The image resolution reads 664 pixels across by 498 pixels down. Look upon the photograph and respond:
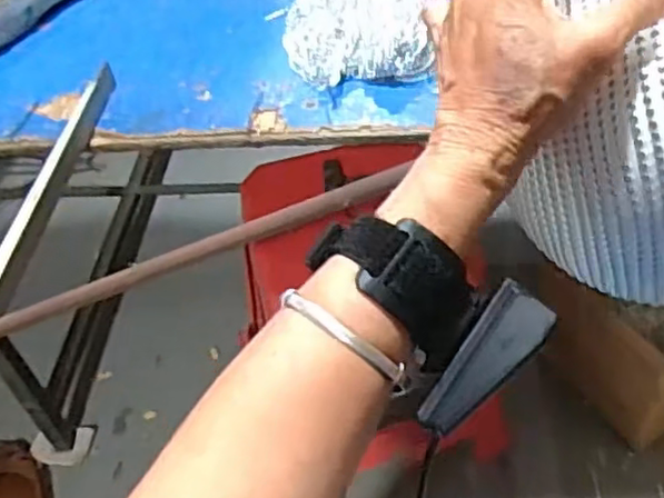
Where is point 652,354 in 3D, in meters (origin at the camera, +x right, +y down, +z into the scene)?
(0.503, 0.166, 1.121)

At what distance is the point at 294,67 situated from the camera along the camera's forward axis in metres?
0.799

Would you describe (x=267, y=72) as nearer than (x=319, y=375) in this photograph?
No

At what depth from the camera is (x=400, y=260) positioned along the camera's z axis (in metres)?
0.281

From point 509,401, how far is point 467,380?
3.259ft

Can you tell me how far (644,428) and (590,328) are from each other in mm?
181

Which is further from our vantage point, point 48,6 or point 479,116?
point 48,6

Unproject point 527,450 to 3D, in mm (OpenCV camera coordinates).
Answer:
(325, 334, 1214)

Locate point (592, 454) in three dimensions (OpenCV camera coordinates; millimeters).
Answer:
(434, 343, 1210)

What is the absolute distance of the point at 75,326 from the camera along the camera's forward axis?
1.394m

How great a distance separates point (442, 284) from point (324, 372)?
0.188 ft

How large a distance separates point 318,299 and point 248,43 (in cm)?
62.0

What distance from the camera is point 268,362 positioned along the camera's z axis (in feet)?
0.907

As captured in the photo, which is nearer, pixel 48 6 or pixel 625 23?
pixel 625 23

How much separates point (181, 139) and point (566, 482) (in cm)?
84.7

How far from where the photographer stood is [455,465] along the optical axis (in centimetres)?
118.5

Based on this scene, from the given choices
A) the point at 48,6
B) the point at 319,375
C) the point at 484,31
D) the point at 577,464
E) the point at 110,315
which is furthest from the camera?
the point at 110,315

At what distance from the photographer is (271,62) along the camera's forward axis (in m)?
0.814

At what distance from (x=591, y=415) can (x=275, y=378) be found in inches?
43.13

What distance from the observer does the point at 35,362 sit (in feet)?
4.123

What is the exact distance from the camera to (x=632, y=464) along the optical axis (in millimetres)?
1186

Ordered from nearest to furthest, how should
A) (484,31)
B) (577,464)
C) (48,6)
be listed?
(484,31) < (48,6) < (577,464)

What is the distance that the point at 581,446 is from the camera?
121.8 cm
